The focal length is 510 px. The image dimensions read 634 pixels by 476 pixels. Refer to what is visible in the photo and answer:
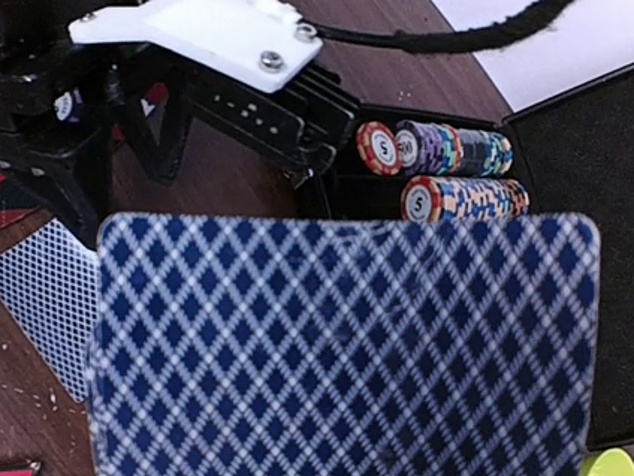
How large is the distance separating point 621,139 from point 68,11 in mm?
395

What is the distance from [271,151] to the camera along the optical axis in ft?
0.512

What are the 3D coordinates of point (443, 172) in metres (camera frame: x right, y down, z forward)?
(0.094, -0.049, 0.368)

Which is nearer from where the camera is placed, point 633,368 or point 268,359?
point 268,359

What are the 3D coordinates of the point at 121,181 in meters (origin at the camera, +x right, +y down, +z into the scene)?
(-0.111, -0.033, 0.274)

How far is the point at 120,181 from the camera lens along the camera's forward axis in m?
0.273

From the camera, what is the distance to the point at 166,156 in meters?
0.240

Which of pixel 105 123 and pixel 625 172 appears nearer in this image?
pixel 105 123

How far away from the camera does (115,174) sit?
0.273 m

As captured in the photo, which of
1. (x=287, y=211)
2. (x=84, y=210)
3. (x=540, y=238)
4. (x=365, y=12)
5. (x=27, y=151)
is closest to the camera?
(x=540, y=238)

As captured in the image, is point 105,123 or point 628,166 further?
point 628,166

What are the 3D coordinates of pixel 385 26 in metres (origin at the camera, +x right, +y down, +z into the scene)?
(0.064, -0.198, 0.444)

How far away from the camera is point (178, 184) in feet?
0.956

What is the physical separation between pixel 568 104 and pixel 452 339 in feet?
1.339

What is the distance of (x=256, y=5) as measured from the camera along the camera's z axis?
0.157 metres

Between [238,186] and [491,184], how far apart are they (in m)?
0.190

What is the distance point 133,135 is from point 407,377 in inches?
8.39

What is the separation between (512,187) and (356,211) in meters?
0.143

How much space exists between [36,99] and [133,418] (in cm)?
12.2

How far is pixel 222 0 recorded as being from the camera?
0.155m

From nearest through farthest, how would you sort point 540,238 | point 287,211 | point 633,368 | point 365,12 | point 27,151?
1. point 540,238
2. point 27,151
3. point 287,211
4. point 633,368
5. point 365,12

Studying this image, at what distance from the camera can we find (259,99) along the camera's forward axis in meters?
0.145

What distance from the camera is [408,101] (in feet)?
1.385
